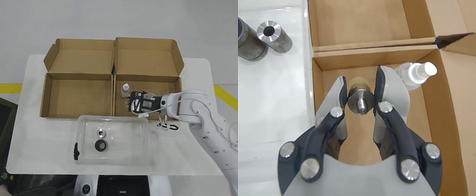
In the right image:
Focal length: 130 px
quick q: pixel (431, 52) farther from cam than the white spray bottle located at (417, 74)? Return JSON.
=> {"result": true}
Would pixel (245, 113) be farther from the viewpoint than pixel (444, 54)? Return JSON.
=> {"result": true}
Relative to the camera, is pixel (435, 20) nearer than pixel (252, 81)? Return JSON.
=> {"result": true}
